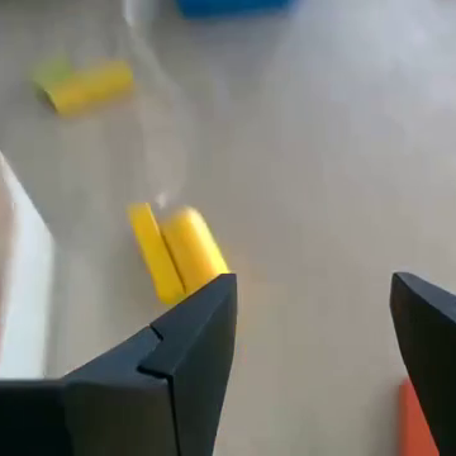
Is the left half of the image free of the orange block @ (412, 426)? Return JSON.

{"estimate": "yes"}

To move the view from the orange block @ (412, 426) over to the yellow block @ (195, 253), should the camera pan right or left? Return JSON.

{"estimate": "left"}

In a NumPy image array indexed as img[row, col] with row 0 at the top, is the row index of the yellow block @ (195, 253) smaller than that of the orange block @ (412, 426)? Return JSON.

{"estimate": "yes"}

